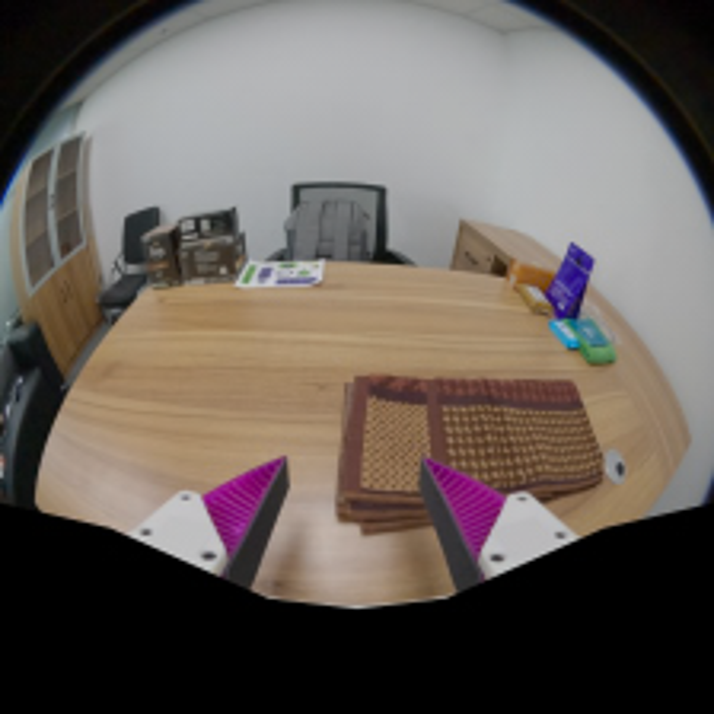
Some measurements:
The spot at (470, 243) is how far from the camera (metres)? It's roughly 1.196 metres from the lens.
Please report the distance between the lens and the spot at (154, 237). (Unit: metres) I'd estimate 0.460 metres.
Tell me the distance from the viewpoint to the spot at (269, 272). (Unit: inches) Maybe 24.1 inches.
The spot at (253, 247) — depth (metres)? It's 1.607 metres away.
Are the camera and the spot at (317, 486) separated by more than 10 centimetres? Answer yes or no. yes
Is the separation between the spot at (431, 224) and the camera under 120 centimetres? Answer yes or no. no
